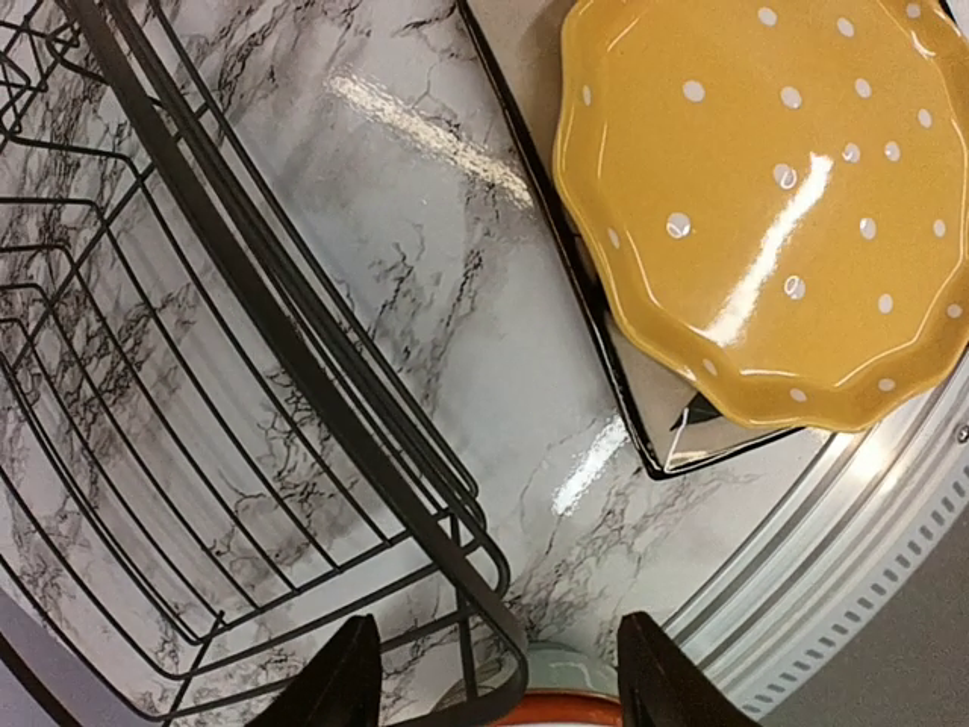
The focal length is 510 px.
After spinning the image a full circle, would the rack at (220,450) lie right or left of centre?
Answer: Left.
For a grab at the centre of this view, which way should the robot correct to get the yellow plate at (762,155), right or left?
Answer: Right.
